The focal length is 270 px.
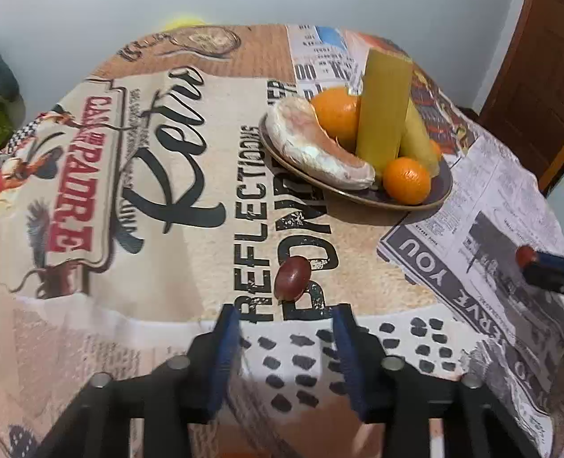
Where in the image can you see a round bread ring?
[314, 146]

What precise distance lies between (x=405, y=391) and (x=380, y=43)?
0.621 meters

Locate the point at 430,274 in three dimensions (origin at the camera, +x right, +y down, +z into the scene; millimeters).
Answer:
(107, 32, 175)

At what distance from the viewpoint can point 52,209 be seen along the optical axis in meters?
0.162

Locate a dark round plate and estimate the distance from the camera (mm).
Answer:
(439, 195), 205 mm

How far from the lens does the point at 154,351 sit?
132 mm

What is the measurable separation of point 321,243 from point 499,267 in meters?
0.170

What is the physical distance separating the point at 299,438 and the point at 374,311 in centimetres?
8.8

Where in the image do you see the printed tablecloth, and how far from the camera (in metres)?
(180, 266), 0.167 metres

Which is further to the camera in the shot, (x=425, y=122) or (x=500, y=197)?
(x=425, y=122)

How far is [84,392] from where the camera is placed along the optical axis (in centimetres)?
5.5

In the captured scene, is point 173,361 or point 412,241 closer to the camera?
point 173,361

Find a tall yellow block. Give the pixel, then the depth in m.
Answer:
[383,111], 0.179 m

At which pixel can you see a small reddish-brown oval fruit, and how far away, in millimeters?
[294,277], 156 millimeters

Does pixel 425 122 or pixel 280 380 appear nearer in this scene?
pixel 280 380

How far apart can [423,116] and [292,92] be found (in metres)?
0.185

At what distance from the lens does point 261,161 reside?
0.230 metres

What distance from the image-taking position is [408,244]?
191 millimetres

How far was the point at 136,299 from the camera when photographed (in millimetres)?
152

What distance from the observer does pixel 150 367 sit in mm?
125

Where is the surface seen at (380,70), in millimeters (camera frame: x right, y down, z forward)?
(69, -114, 164)

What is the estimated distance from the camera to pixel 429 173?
0.184 m
